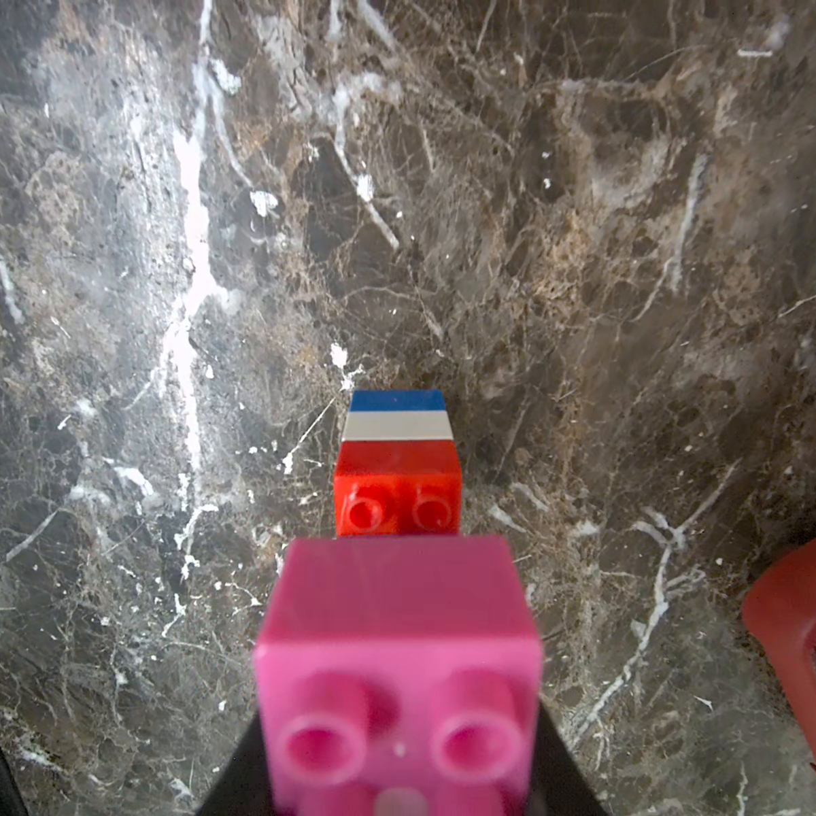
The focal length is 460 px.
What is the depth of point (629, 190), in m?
0.18
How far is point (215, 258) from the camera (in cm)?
18.5
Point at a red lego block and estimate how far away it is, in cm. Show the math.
Pixel: (395, 480)
Opposite edges: (335, 488), (461, 486)
Size in pixels = √((461 - 335)² + (488 - 486)²) = 126 px
Real size ≈ 3.1 cm
Distance from the camera = focal length × real size / size in pixels = 460 × 3.1 / 126 = 11.3 cm
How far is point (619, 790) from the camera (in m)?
0.31
